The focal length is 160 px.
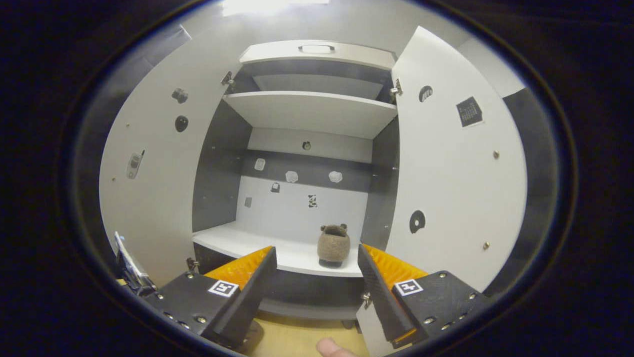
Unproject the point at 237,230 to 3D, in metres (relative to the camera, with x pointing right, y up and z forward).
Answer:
(-0.268, -0.194, 0.461)

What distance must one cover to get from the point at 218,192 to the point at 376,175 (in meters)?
0.516

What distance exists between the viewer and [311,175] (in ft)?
1.929

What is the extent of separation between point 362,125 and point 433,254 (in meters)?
0.463

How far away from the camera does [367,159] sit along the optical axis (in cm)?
58.8

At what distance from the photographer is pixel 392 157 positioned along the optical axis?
0.373 meters

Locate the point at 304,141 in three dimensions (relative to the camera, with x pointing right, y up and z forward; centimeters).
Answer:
(-5.1, 16.5, 60.6)

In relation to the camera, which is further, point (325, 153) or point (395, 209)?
point (325, 153)

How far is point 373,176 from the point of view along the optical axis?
0.526m

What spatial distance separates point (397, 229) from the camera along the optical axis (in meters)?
0.255

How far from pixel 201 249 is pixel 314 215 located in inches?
15.88

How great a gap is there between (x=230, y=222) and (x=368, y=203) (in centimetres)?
52.2

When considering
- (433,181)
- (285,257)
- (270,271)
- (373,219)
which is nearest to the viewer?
(270,271)

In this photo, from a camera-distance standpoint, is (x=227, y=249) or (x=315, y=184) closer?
(x=227, y=249)

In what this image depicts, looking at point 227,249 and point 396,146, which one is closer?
point 227,249

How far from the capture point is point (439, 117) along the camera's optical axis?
0.545 ft

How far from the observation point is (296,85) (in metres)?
0.529

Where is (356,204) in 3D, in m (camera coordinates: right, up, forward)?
(0.145, -0.107, 0.566)

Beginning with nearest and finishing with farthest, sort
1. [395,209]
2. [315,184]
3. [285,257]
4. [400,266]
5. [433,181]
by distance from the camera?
[400,266], [433,181], [395,209], [285,257], [315,184]

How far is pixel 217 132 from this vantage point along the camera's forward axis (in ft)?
1.241

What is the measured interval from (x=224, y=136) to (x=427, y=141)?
520mm

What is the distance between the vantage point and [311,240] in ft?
1.692

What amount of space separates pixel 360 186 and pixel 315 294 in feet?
1.507
